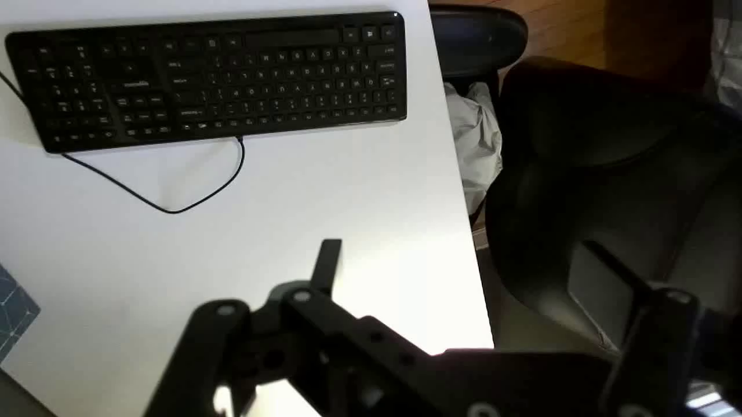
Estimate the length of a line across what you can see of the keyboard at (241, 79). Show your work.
Physical span ≈ 46.1 cm
Edge pixels: (19, 93), (406, 69)
Apparent span = √((406 − 19)² + (93 − 69)²) = 388 px
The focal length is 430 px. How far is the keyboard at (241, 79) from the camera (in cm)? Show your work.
Distance = focal length × physical span ÷ apparent span = 430 × 46.1 ÷ 388 = 51.1 cm
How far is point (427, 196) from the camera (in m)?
0.678
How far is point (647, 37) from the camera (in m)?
1.351
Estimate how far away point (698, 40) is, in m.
1.385
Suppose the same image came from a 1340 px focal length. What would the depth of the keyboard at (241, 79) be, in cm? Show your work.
Distance = focal length × physical span ÷ apparent span = 1340 × 46.1 ÷ 388 = 159.2 cm
